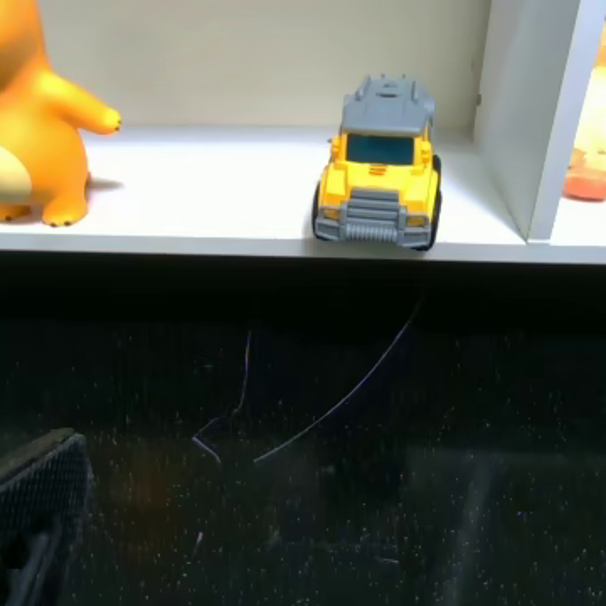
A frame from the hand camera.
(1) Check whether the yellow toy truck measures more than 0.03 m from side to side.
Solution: Yes
